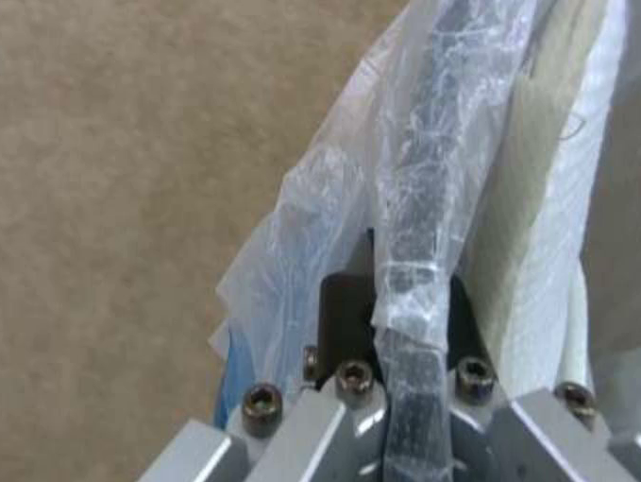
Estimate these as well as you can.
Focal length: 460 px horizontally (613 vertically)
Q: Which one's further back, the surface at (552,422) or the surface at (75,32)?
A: The surface at (75,32).
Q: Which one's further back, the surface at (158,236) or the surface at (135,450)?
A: The surface at (158,236).
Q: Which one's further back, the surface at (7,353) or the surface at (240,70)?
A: The surface at (240,70).
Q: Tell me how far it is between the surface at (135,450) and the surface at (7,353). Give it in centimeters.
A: Approx. 11.0cm.
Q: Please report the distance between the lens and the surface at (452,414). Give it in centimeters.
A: Approx. 9.5cm.
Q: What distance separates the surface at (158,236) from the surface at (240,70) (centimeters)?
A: Approx. 14.7cm.
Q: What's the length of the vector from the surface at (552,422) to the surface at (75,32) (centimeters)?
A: Approx. 48.0cm.
